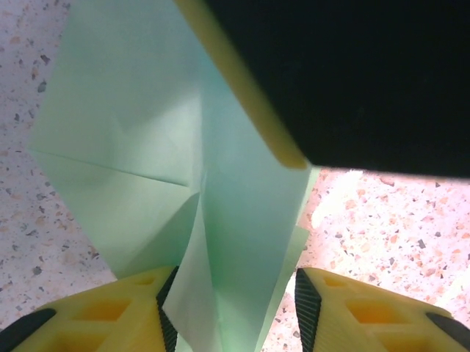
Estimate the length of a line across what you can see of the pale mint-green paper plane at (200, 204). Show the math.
Actual size ≈ 12.6 cm
Endpoints: (61, 43), (281, 298)
Size in the image = √((281 - 61)² + (298 - 43)²) = 337 px
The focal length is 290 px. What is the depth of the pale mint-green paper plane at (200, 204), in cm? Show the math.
Depth = focal length · actual size / size in the image = 290 · 12.6 / 337 = 10.8 cm
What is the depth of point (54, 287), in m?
0.114
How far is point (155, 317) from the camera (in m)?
0.066
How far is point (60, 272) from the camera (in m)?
0.113
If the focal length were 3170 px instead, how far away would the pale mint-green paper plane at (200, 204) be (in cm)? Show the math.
Depth = focal length · actual size / size in the image = 3170 · 12.6 / 337 = 118.5 cm
